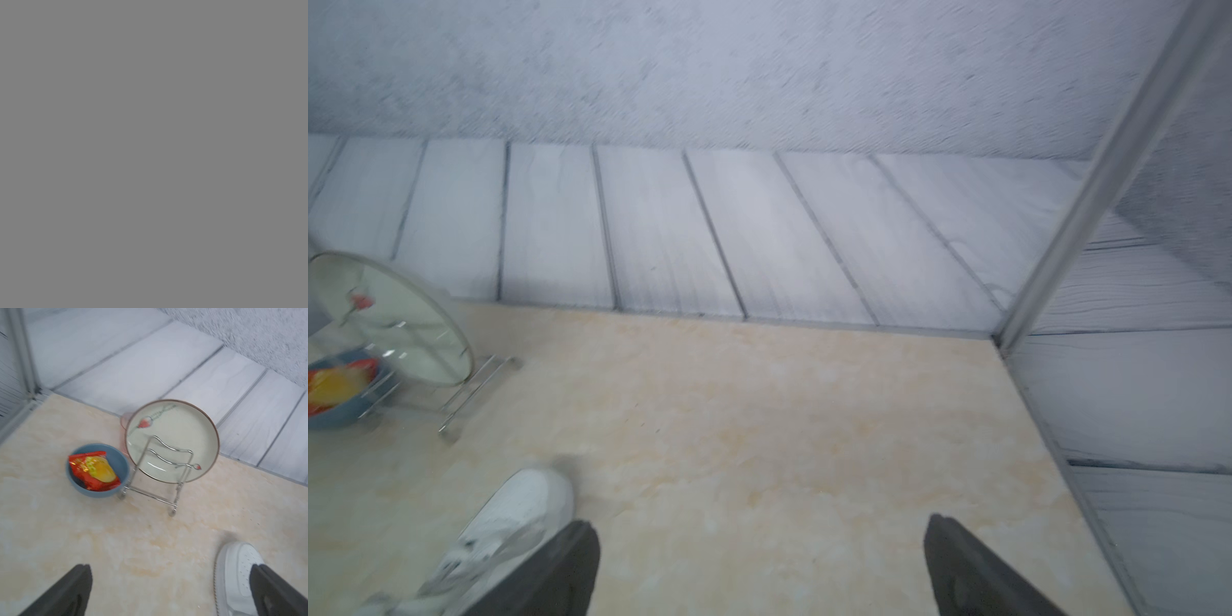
the plate at (171,433) horizontal offset from tool tip: 1cm right
the blue bowl at (97,493) depth along approach from fingertips: 20cm
the blue bowl at (97,493) lateral offset from jaws: 12cm left
tool tip to the plate at (171,433) along axis: 23cm
